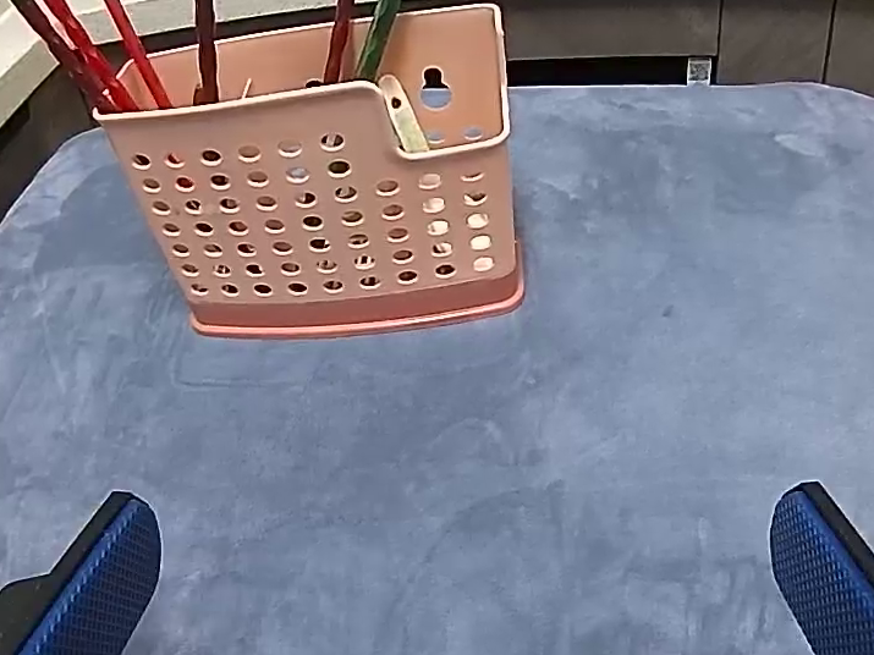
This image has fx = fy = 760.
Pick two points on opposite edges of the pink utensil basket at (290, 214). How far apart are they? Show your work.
Actual size: about 15.7 cm
Opposite edges: (294, 30), (335, 334)
Apparent size = sqrt((335 - 294)^2 + (334 - 30)^2) = 307 px
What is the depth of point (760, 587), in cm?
27.1
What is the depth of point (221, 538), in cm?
31.4
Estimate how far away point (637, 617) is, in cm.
27.1
